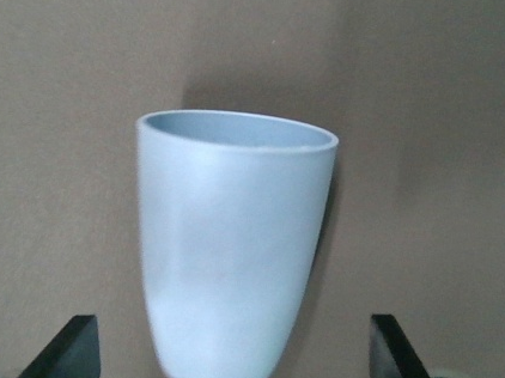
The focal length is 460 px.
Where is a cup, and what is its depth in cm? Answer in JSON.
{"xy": [235, 183], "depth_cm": 16.9}
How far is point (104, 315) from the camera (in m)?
0.229
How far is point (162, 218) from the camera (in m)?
0.184
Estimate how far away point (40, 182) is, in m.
0.217
